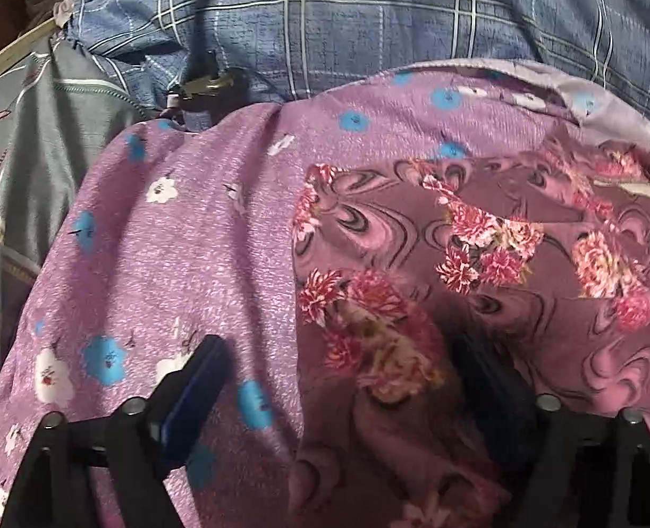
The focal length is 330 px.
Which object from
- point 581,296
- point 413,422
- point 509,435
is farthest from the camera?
point 581,296

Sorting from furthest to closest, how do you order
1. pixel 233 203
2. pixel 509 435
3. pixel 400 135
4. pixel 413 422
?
pixel 400 135 → pixel 233 203 → pixel 413 422 → pixel 509 435

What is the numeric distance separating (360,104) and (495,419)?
0.220 metres

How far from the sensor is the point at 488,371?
8.4cm

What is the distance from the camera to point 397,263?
0.127m

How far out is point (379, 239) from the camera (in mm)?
134

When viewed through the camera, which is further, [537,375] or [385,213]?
[385,213]

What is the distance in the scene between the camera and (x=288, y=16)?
217mm

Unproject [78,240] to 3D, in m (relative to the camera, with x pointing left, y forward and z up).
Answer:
(0.138, 0.145, 0.011)

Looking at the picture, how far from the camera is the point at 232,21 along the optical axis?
8.96 inches

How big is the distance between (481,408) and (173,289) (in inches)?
5.20

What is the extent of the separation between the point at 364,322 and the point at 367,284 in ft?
0.054

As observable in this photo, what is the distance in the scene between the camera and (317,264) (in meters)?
0.129

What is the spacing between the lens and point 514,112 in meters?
0.183

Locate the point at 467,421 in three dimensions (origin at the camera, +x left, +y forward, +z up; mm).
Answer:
(-44, 87, -50)

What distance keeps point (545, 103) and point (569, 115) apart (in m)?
0.021

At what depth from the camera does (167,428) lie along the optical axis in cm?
6.9

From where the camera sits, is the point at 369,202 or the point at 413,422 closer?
the point at 413,422

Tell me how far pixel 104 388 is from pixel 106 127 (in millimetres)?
228

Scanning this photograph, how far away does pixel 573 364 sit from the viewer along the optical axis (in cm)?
9.5

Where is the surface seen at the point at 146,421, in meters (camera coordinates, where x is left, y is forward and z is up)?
(0.047, 0.069, -0.041)

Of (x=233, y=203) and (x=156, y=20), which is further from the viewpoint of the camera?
(x=156, y=20)

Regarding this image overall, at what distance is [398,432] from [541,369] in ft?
0.197
